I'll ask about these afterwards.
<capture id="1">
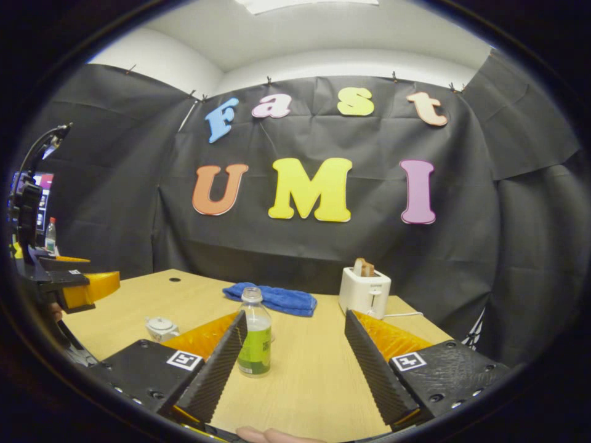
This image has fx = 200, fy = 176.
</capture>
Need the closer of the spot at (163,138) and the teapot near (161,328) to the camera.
The teapot near (161,328) sits closer.
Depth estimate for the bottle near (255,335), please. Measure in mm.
It's about 238 millimetres away.
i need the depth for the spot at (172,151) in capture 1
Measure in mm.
Close to 1014 millimetres.
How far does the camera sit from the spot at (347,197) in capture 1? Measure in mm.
I'd estimate 759 millimetres.
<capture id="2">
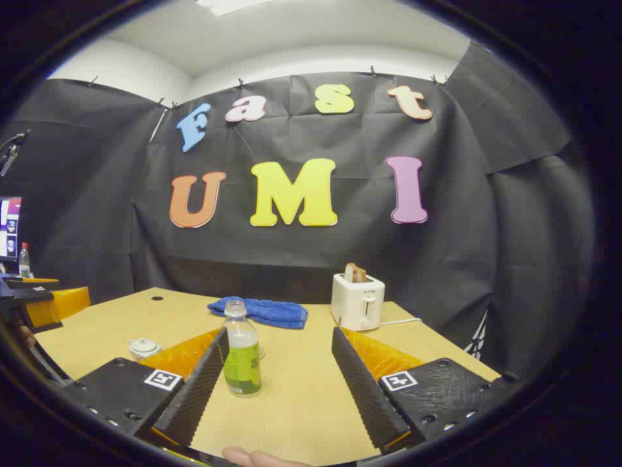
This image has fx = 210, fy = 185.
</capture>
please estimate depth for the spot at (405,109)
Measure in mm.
The camera is 745 millimetres from the spot at (405,109).
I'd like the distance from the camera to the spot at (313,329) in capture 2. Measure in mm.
The spot at (313,329) in capture 2 sits about 552 millimetres away.
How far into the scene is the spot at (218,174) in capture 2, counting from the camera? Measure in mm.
That's 843 millimetres.
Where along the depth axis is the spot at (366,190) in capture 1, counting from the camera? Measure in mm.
Somewhere near 739 millimetres.
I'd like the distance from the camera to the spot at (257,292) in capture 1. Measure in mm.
272 millimetres from the camera.
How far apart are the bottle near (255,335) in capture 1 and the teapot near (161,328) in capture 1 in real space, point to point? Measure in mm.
Looks like 208 millimetres.
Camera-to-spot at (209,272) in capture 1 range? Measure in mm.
The spot at (209,272) in capture 1 sits about 882 millimetres away.
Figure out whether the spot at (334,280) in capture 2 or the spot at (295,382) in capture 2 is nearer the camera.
The spot at (295,382) in capture 2 is closest.
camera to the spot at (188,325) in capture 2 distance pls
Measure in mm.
472 millimetres.
